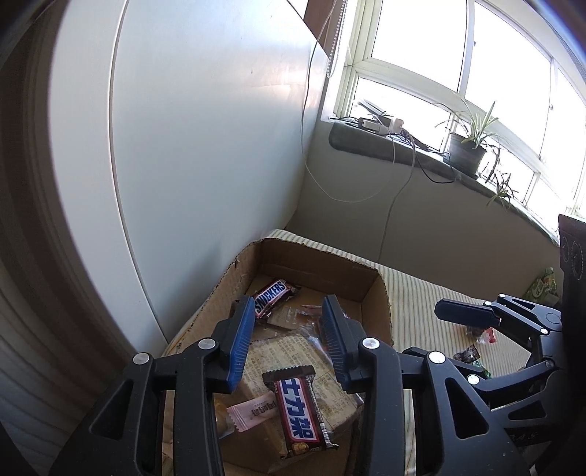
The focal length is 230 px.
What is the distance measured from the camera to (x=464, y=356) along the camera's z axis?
222 mm

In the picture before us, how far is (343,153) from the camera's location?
61.4 cm

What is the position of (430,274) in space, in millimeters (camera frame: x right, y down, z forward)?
(519, 116, 695)

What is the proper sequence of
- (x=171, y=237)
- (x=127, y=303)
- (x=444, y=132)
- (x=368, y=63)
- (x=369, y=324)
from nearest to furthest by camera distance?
(x=127, y=303), (x=171, y=237), (x=369, y=324), (x=368, y=63), (x=444, y=132)

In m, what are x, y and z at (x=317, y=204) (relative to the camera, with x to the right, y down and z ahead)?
(0.095, -0.125, 0.718)

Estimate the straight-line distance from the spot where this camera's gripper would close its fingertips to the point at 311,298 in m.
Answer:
0.163

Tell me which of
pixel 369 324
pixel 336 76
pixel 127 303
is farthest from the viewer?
pixel 336 76

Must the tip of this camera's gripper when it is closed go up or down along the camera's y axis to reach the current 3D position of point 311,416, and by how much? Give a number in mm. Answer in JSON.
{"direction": "down", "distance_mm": 80}

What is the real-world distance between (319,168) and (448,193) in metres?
0.418

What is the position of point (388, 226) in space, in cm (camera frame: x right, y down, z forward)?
(32.2, -5.3, 67.1)

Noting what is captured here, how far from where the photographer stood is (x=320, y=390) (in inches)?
5.92

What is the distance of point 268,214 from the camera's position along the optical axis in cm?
45.9

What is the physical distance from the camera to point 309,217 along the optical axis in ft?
2.469

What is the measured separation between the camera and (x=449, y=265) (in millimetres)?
657

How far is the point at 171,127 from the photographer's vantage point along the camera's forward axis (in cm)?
12.9

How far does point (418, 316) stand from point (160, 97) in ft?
1.293

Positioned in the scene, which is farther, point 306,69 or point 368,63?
point 368,63

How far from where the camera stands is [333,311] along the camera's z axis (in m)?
0.101

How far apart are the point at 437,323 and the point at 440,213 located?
45.2cm

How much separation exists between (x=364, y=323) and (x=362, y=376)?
0.699ft

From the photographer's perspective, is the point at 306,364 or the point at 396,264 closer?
the point at 306,364

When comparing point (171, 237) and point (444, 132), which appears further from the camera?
point (444, 132)

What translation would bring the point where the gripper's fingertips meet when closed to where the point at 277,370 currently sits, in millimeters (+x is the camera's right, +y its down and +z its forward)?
(-8, 66, 27)

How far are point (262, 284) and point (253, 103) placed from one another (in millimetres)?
227

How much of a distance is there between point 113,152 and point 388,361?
0.162 m

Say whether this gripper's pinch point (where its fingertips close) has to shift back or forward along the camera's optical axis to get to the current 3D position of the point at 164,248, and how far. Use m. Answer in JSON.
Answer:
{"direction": "forward", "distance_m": 0.039}

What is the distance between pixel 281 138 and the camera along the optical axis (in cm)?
36.9
